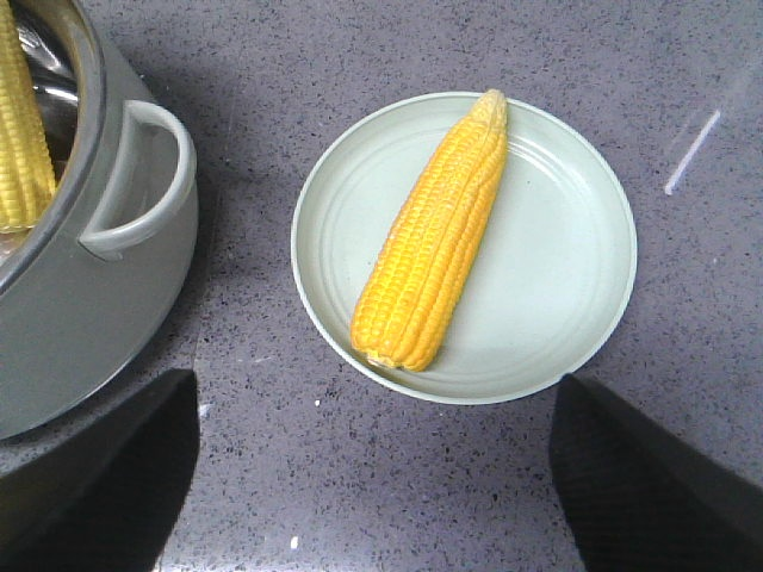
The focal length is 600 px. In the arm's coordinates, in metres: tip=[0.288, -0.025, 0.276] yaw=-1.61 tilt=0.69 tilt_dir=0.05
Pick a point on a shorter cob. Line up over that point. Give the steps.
Shorter cob: at (28, 179)
Going straight down, the gripper lands at: (403, 450)
Gap right in the picture ≈ -0.185 m
Gap up in the picture ≈ 0.126 m
Picture right, in the arm's axes = (cos(yaw), sin(yaw)) = (cos(-1.61), sin(-1.61)) = (-0.039, -0.999)
Picture up, in the arm's axes = (-sin(yaw), cos(yaw)) = (0.999, -0.039)
Move = gap right × picture right + gap up × picture up = -0.185 × (-0.039, -0.999) + 0.126 × (0.999, -0.039) = (0.133, 0.180) m
New position = tip + move = (0.288, -0.025) + (0.133, 0.180) = (0.421, 0.155) m
Distance to move = √(0.133² + 0.180²) = 0.224 m
Lined up before moving (within 0.02 m)? 0.224 ≥ 0.02, so no
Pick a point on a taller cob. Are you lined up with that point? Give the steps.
Taller cob: at (411, 292)
Going straight down, the gripper lands at: (403, 450)
Gap right in the picture ≈ 0.005 m
Gap up in the picture ≈ 0.076 m
Picture right, in the arm's axes = (cos(yaw), sin(yaw)) = (cos(-1.61), sin(-1.61)) = (-0.039, -0.999)
Picture up, in the arm's axes = (-sin(yaw), cos(yaw)) = (0.999, -0.039)
Move = gap right × picture right + gap up × picture up = 0.005 × (-0.039, -0.999) + 0.076 × (0.999, -0.039) = (0.076, -0.008) m
New position = tip + move = (0.288, -0.025) + (0.076, -0.008) = (0.364, -0.033) m
Distance to move = √(0.076² + (-0.008)²) = 0.076 m
Lined up (within 0.02 m)? 0.076 ≥ 0.02, so no
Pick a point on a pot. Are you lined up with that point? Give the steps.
Pot: at (91, 285)
Going straight down, the gripper lands at: (403, 450)
Gap right in the picture ≈ -0.138 m
Gap up in the picture ≈ 0.068 m
Picture right, in the arm's axes = (cos(yaw), sin(yaw)) = (cos(-1.61), sin(-1.61)) = (-0.039, -0.999)
Picture up, in the arm's axes = (-sin(yaw), cos(yaw)) = (0.999, -0.039)
Move = gap right × picture right + gap up × picture up = -0.138 × (-0.039, -0.999) + 0.068 × (0.999, -0.039) = (0.073, 0.135) m
New position = tip + move = (0.288, -0.025) + (0.073, 0.135) = (0.361, 0.110) m
Distance to move = √(0.073² + 0.135²) = 0.153 m
Lined up (within 0.02 m)? 0.153 ≥ 0.02, so no
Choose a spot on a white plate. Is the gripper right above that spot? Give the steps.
White plate: at (550, 285)
Going straight down, the gripper lands at: (403, 450)
Gap right in the picture ≈ 0.085 m
Gap up in the picture ≈ 0.093 m
Picture right, in the arm's axes = (cos(yaw), sin(yaw)) = (cos(-1.61), sin(-1.61)) = (-0.039, -0.999)
Picture up, in the arm's axes = (-sin(yaw), cos(yaw)) = (0.999, -0.039)
Move = gap right × picture right + gap up × picture up = 0.085 × (-0.039, -0.999) + 0.093 × (0.999, -0.039) = (0.090, -0.089) m
New position = tip + move = (0.288, -0.025) + (0.090, -0.089) = (0.378, -0.114) m
Distance to move = √(0.090² + (-0.089)²) = 0.127 m
Lined up (within 0.02 m)? 0.127 ≥ 0.02, so no
